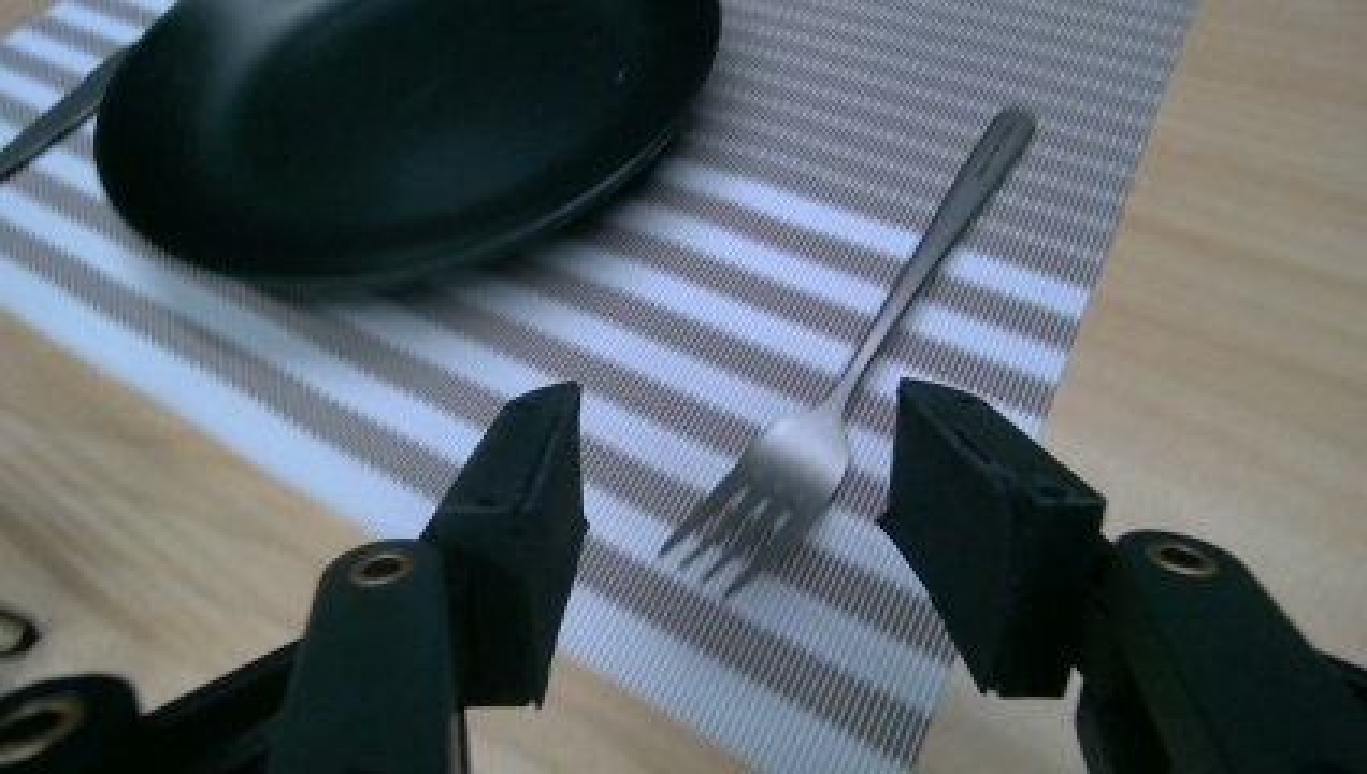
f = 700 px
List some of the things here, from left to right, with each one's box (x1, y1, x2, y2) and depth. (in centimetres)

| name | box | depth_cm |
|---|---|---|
| striped placemat | [0, 0, 1193, 771] | 20.4 |
| silver knife | [0, 48, 129, 181] | 28.1 |
| black plate | [93, 0, 719, 290] | 24.5 |
| silver fork | [658, 110, 1035, 597] | 17.3 |

